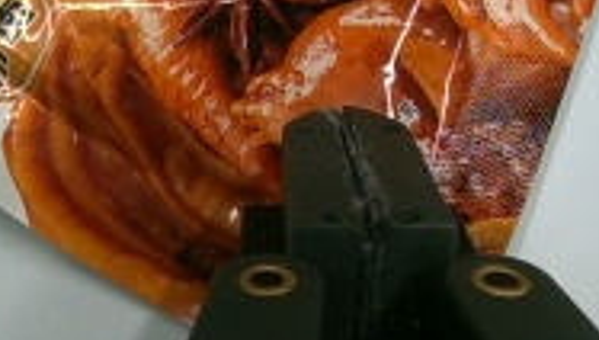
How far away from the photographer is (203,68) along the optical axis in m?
0.117

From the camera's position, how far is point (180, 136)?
0.379 ft

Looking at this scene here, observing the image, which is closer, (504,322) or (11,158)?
(504,322)

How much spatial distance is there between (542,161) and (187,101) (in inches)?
2.54

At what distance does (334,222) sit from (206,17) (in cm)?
5.8

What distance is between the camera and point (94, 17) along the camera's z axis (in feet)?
0.391

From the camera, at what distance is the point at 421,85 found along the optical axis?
0.395 feet

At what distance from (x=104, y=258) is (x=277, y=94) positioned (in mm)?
39

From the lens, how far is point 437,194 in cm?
7.9

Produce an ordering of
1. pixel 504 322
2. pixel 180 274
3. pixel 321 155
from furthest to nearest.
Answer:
pixel 180 274
pixel 321 155
pixel 504 322

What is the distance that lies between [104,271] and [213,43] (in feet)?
0.137

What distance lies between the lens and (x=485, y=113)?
0.396 feet

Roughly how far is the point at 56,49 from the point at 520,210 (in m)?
0.083

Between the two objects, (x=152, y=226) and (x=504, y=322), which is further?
(x=152, y=226)

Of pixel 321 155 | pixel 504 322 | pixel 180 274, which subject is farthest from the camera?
pixel 180 274

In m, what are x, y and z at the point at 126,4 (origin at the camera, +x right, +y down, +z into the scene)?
(-0.030, -0.029, 0.120)

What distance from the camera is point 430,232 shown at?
7.3 centimetres

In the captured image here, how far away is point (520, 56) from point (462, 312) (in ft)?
0.241

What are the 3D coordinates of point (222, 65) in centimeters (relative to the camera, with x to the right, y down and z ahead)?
(-1.3, -1.8, 11.8)

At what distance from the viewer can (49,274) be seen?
114 millimetres

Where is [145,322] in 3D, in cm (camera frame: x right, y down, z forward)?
(-2.4, 2.4, 11.1)

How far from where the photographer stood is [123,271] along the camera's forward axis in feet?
0.369

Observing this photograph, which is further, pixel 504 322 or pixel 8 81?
pixel 8 81
